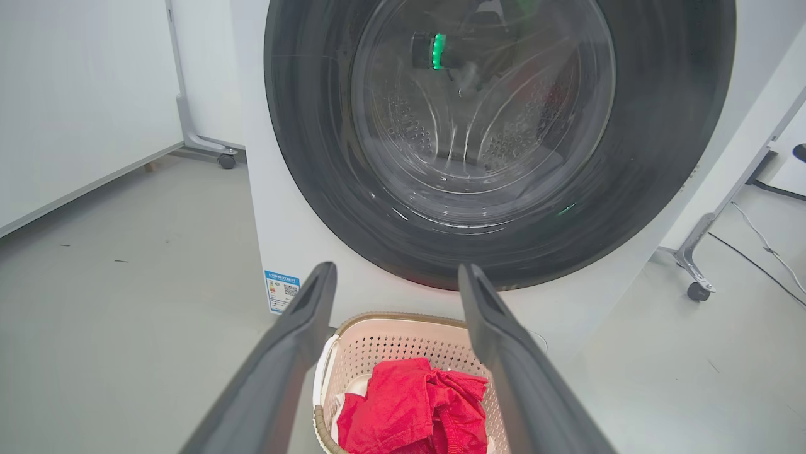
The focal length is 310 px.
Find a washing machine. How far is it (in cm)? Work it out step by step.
Location: (480, 131)
Endpoints: (250, 181), (684, 181)
Apparent span = 684 − 250 = 434 px
True span ≈ 52.1 cm
Depth = focal length × true span ÷ apparent span = 310 × 52.1 ÷ 434 = 37.2 cm
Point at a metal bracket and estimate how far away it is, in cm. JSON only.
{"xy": [684, 254], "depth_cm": 94.9}
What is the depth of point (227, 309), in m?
0.55
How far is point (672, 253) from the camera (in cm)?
98.1
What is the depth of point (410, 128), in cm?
40.7
